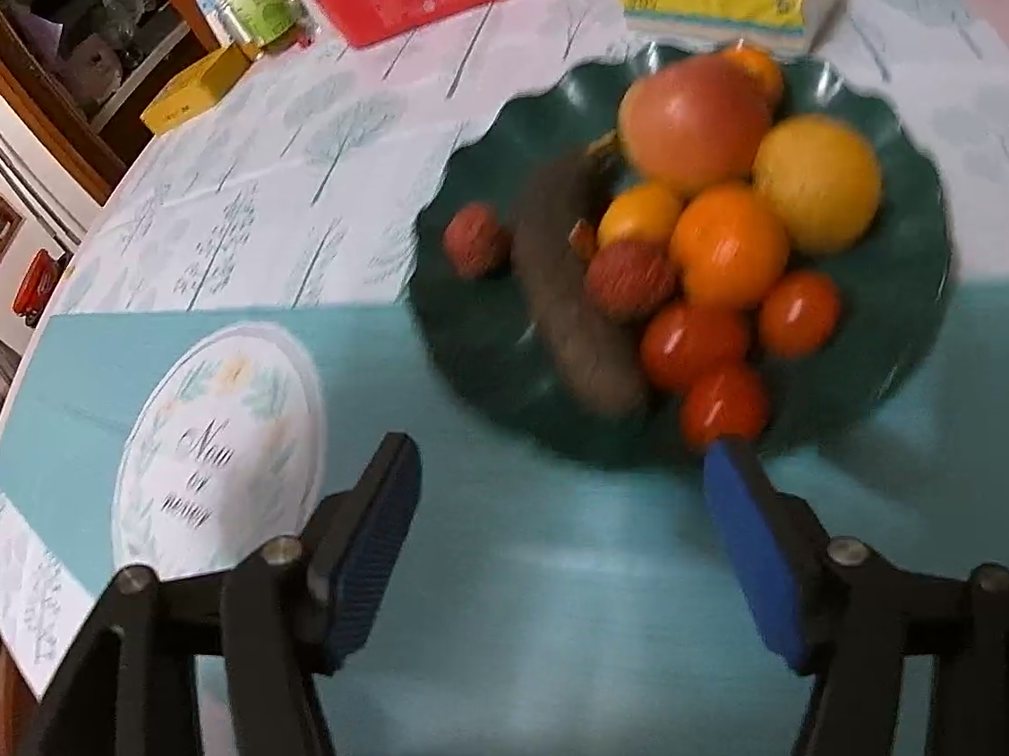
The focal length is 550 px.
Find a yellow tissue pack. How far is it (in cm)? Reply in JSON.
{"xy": [194, 89], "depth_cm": 58.7}
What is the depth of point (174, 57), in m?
1.297
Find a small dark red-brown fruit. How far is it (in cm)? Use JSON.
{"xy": [478, 242], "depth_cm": 23.7}
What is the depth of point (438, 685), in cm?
16.3
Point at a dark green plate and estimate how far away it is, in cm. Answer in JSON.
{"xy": [478, 331], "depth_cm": 23.0}
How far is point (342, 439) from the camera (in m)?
0.238
